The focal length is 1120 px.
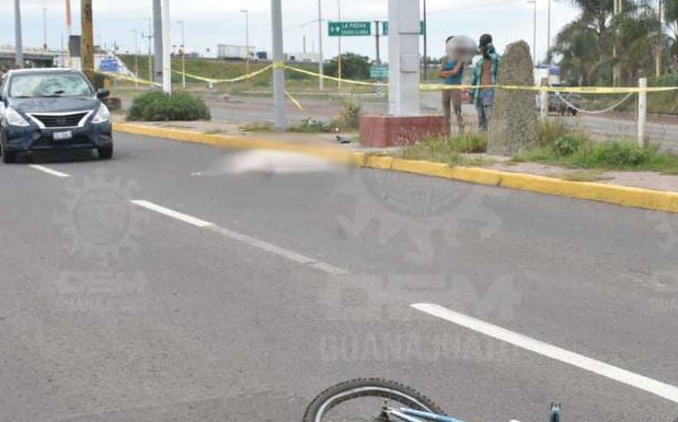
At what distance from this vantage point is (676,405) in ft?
16.1

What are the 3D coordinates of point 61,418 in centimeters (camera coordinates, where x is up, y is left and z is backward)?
(-93, 124, -513)

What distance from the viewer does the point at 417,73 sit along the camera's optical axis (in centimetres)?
1939

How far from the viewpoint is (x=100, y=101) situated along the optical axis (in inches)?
774

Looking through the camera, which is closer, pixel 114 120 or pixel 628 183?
pixel 628 183

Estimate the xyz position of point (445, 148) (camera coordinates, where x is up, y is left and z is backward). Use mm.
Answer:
(980, -1652, -17395)

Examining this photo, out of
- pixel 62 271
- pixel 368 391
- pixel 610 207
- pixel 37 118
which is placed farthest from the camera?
pixel 37 118

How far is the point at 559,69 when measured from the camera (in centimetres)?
5666

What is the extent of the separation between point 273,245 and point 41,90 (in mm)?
11148

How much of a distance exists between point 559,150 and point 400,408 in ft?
38.8

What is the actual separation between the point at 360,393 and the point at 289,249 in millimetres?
5136

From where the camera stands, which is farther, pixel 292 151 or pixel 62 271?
pixel 292 151

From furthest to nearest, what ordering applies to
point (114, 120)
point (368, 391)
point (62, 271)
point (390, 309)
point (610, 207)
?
point (114, 120) > point (610, 207) > point (62, 271) > point (390, 309) > point (368, 391)

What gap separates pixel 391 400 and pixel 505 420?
2.27ft

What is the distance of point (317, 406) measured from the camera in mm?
4371

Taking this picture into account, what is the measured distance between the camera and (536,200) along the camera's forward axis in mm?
12583

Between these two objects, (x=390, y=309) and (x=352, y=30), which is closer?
(x=390, y=309)

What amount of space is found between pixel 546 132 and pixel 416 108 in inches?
124

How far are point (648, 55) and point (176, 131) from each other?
3161 centimetres

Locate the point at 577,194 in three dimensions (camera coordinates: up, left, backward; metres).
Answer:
(0.20, -2.73, -12.68)

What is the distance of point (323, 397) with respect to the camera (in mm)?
4389

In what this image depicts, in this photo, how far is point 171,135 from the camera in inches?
1015

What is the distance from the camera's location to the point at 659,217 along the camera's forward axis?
433 inches
